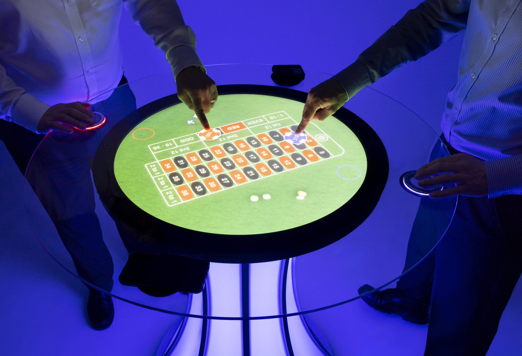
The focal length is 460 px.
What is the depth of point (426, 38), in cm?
128.9
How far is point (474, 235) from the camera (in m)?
1.134
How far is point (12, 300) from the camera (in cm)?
159.0
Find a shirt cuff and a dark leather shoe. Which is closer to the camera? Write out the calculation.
Shirt cuff: at (353, 78), depth ≈ 130.6 cm
Dark leather shoe: at (395, 304), depth ≈ 158.6 cm
Compare the depths: 130.6 < 158.6
Answer: shirt cuff
